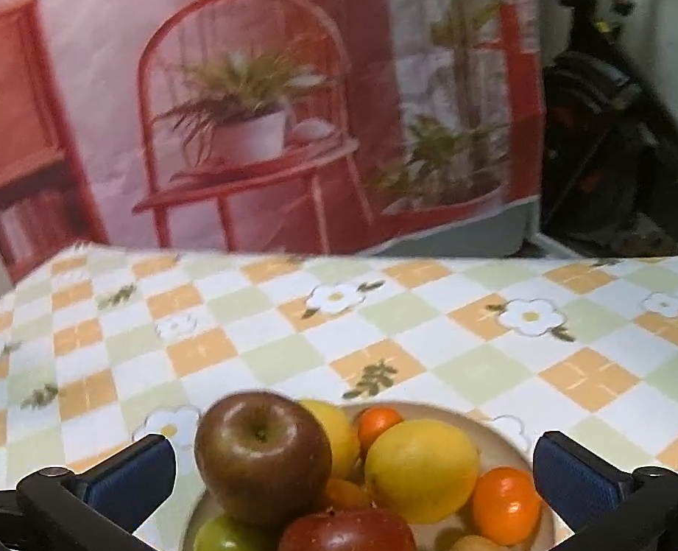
checking depth order, the spot at pixel (380, 54) or the spot at pixel (332, 530) nearer the camera?
The spot at pixel (332, 530)

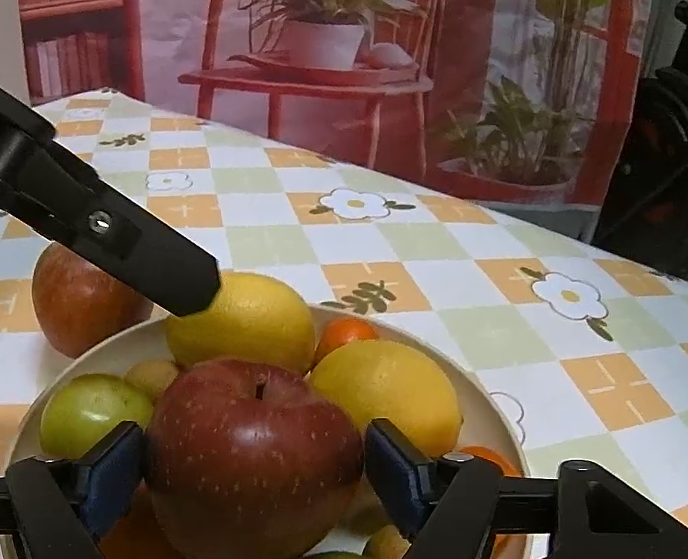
checking depth order, the spot at pixel (179, 210) or the spot at pixel (81, 214) nearer the camera?
The spot at pixel (81, 214)

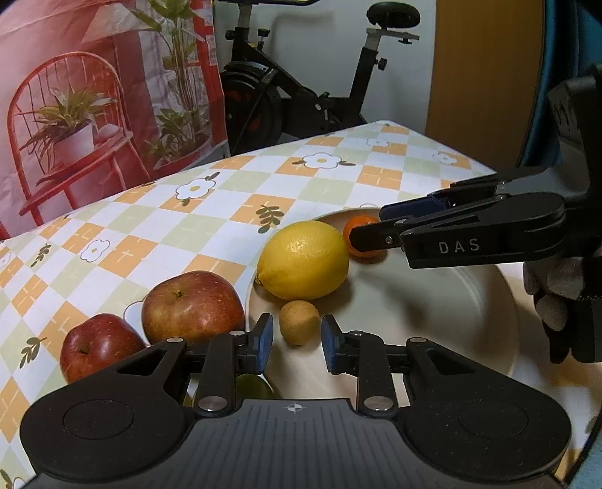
checking depth order, the spot at pixel (231, 277) or the spot at pixel (216, 347) nearer the camera?
The spot at pixel (216, 347)

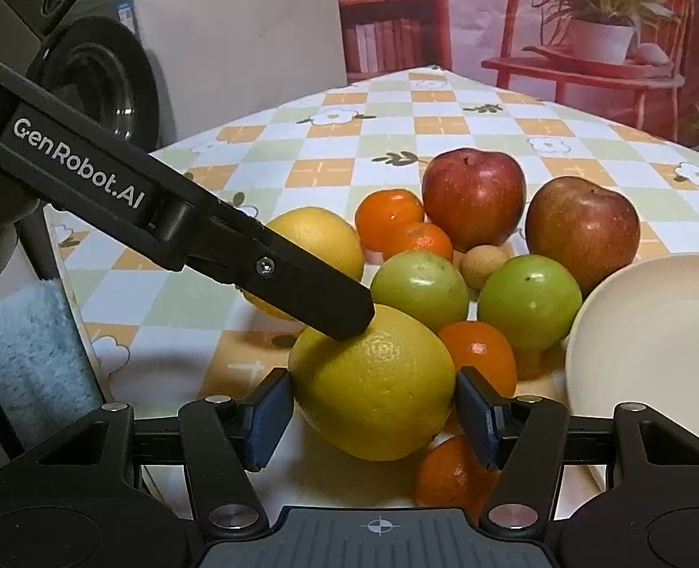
checking depth order, the spot at pixel (495, 121) or the spot at pixel (667, 36) nearer the camera?
The spot at pixel (495, 121)

